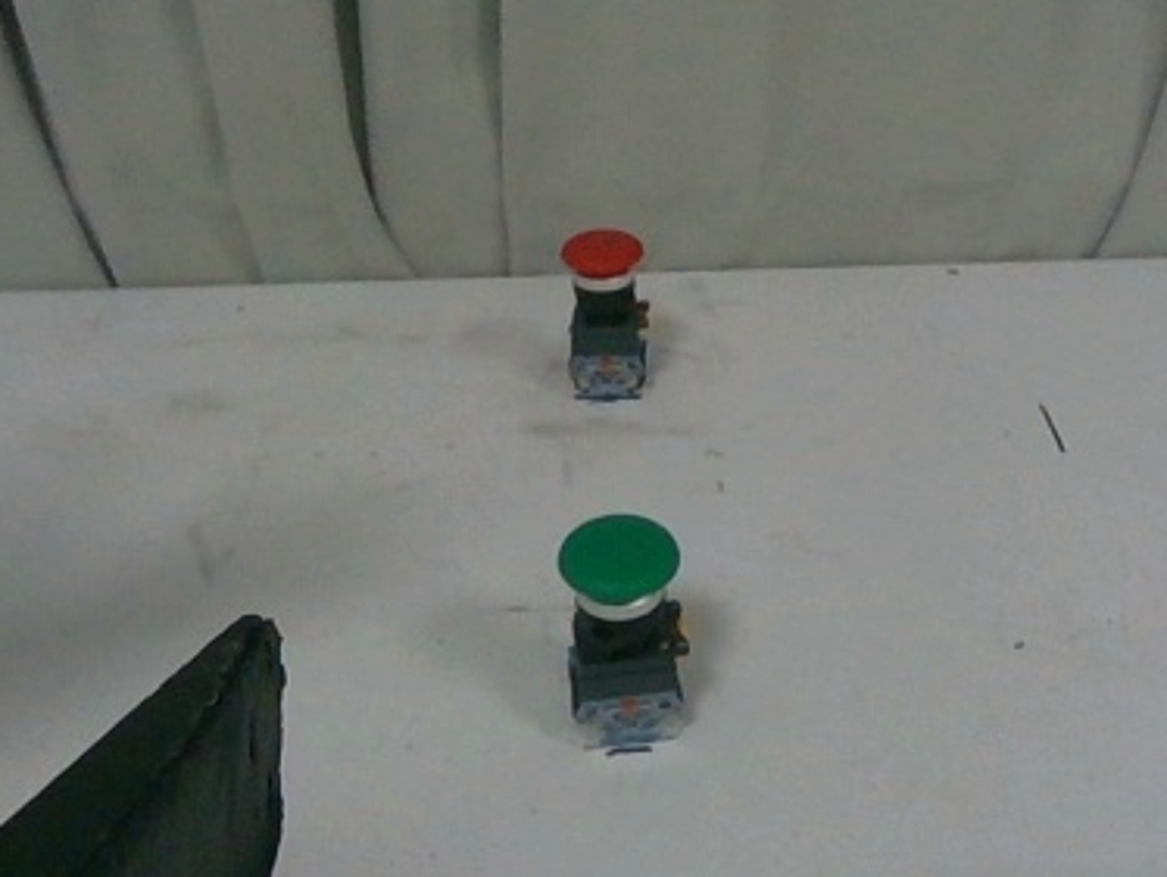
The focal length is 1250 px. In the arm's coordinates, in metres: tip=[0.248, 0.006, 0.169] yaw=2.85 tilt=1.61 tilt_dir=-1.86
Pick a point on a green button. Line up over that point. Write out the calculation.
Green button: pixel (616, 560)
Spot straight below the gripper: below the image
Offset right in the image ≈ -0.023 m
Offset up in the image ≈ 0.239 m
Image right, in the arm's axes = (cos(yaw), sin(yaw)) = (cos(2.85), sin(2.85)) = (-0.958, 0.287)
Image up, in the arm's axes = (-sin(yaw), cos(yaw)) = (-0.287, -0.958)
Move = offset right · image right + offset up · image up = -0.023 · (-0.958, 0.287) + 0.239 · (-0.287, -0.958) = (-0.047, -0.236) m
Target = tip + move = (0.248, 0.006) + (-0.047, -0.236) = (0.201, -0.230) m
Distance to move = √((-0.047)² + (-0.236)²) = 0.241 m
Lined up before the move (within 0.02 m)? 0.241 ≥ 0.02, so no
